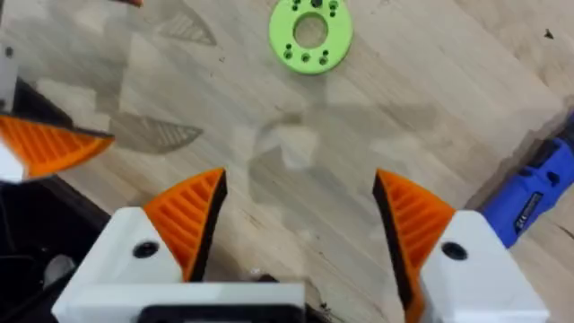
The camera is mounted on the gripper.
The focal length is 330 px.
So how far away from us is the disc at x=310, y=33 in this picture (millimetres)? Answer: roughly 367 millimeters
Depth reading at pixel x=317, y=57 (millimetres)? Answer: roughly 356 millimeters
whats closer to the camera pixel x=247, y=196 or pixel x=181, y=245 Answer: pixel x=181, y=245
